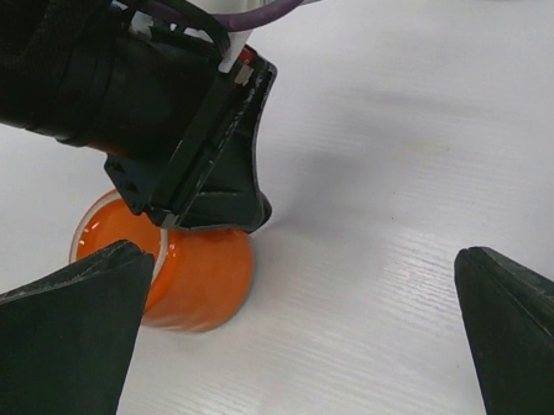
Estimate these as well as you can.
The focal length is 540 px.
### What distance separates pixel (x=62, y=408) from the camera, in mm? Use a full sentence.
The depth of pixel (x=62, y=408) is 102 mm.

### Work out how much farther pixel (x=536, y=185) lies from the camera than pixel (x=21, y=305) does. In mm, please. Use a full sentence.
The depth gap between pixel (x=21, y=305) and the farther pixel (x=536, y=185) is 234 mm.

### Need the closer of pixel (x=450, y=257) and pixel (x=156, y=164) to the camera. Use a full sentence.
Pixel (x=450, y=257) and pixel (x=156, y=164) differ in depth, and the closer of them is pixel (x=156, y=164).

### distance camera pixel (x=386, y=201)
In mm, please. Use a full sentence.
The distance between the lens and pixel (x=386, y=201) is 361 mm.

### Estimate depth: pixel (x=440, y=331). In mm, please. Use a full sentence.
Relative to the camera, pixel (x=440, y=331) sits at a depth of 326 mm.

